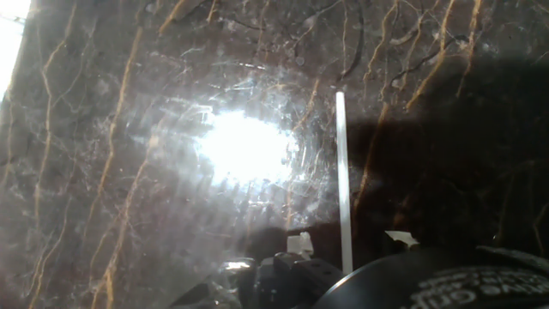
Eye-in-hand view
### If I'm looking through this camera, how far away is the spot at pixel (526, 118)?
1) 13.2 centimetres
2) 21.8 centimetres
2

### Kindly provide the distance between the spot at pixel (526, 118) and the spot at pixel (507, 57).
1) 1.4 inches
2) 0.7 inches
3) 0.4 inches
1

